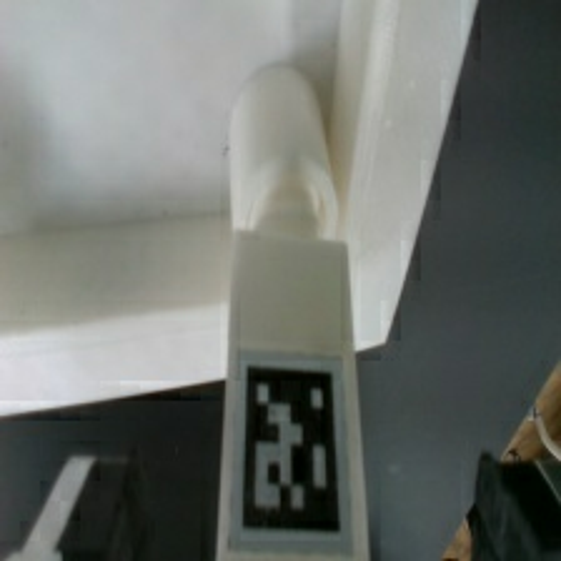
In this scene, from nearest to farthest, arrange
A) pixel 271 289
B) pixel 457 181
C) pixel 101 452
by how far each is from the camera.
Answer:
1. pixel 271 289
2. pixel 457 181
3. pixel 101 452

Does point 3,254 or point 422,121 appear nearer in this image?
point 422,121

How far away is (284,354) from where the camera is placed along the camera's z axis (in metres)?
0.095

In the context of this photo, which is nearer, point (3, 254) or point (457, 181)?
point (3, 254)

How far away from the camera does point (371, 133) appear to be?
0.113 m

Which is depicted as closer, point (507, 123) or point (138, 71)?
point (138, 71)

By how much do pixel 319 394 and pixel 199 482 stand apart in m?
0.187

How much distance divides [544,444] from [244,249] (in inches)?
93.60

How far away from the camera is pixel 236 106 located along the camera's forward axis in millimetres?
131

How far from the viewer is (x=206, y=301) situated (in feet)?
0.449

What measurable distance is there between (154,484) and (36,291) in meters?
0.136

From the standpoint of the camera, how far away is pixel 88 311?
0.132 meters

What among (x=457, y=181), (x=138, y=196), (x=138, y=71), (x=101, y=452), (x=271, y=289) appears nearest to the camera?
(x=271, y=289)

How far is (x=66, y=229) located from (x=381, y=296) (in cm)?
11.7

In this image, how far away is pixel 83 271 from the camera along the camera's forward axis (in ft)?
0.453

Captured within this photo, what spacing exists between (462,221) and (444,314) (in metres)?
0.041

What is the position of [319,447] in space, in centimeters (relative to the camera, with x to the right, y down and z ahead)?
(0.8, 2.2, 8.9)

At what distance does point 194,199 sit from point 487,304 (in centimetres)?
16.2

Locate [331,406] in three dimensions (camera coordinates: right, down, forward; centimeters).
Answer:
(1.1, 1.7, 9.2)

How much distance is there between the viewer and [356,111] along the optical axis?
112mm

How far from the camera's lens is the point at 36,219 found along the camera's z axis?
0.141m

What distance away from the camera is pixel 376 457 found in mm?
280

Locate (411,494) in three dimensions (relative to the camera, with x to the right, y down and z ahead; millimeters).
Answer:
(103, 100, 322)
